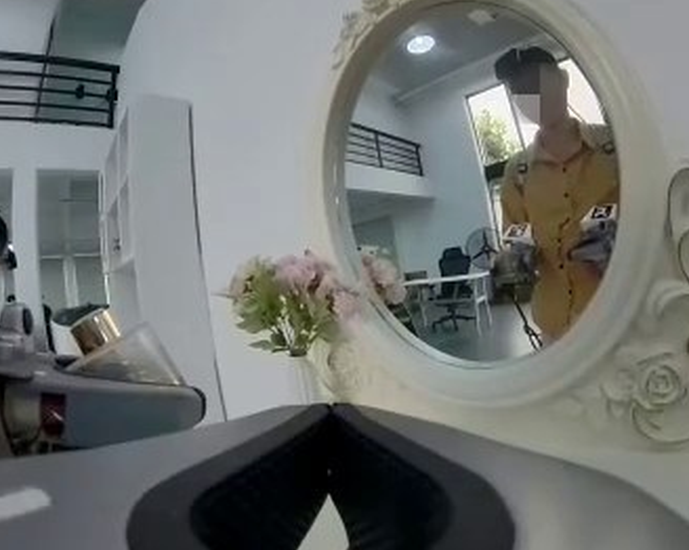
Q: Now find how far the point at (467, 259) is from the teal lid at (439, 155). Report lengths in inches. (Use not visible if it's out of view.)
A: not visible
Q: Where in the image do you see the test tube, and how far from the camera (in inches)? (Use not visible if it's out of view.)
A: not visible
